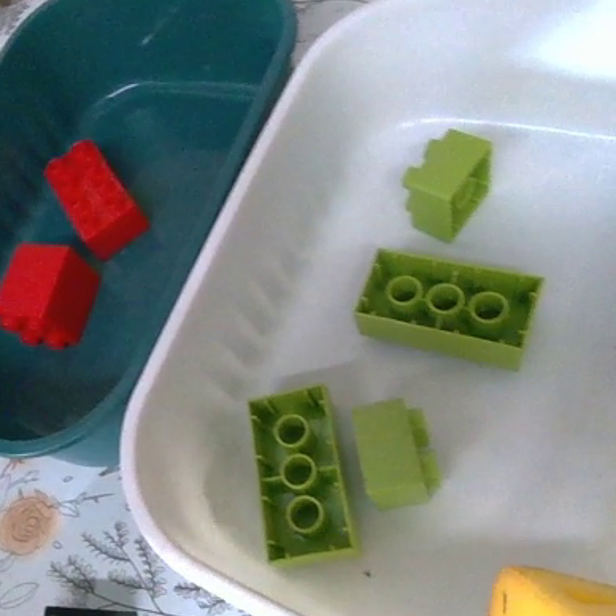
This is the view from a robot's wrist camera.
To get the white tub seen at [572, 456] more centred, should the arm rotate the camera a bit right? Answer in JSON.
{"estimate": "yes"}
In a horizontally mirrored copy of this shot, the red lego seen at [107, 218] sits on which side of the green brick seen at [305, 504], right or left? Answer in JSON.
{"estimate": "right"}
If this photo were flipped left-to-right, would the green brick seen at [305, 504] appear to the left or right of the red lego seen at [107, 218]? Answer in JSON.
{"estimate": "left"}
